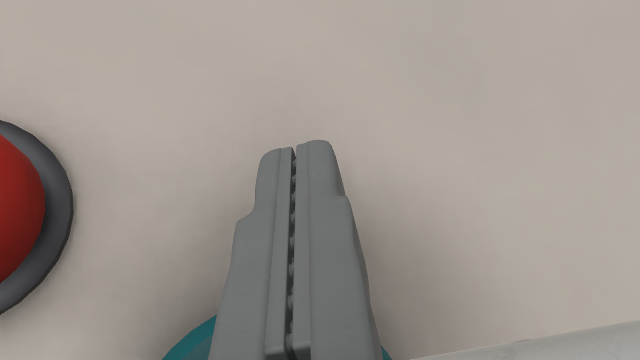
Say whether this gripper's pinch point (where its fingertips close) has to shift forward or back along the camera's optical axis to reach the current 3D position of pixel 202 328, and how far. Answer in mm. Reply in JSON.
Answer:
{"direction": "back", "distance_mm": 31}

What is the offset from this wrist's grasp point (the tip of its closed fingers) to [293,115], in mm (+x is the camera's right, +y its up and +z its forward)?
(-4, 13, 15)

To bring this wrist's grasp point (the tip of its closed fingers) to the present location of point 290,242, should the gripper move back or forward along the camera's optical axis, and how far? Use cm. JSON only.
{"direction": "back", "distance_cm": 5.6}

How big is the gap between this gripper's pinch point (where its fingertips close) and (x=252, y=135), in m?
0.022

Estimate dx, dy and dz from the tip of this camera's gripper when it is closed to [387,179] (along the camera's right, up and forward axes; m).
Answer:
(0.033, -0.012, 0.015)

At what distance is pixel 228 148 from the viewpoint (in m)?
0.150

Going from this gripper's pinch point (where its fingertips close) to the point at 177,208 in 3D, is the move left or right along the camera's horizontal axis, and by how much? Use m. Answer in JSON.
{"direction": "left", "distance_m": 0.043}

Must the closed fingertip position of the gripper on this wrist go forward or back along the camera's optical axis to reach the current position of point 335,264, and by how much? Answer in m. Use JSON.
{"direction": "back", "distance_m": 0.068}

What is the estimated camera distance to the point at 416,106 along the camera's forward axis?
17.5 cm

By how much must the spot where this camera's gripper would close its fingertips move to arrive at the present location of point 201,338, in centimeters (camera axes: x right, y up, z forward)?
(-2.6, -5.6, -3.4)

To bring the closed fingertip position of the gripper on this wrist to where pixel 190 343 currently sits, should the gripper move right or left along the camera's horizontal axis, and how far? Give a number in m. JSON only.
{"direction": "left", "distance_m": 0.029}

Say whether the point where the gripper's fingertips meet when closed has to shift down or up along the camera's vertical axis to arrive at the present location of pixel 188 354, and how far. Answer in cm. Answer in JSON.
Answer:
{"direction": "down", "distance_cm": 5.9}

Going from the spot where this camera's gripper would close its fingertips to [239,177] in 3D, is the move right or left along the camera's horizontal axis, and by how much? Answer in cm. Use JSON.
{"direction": "left", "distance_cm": 2.3}

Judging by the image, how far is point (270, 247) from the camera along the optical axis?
0.086 meters

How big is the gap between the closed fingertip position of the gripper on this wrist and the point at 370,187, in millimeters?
32

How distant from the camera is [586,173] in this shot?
0.185 meters

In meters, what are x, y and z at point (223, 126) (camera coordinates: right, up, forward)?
(-0.036, 0.020, 0.152)
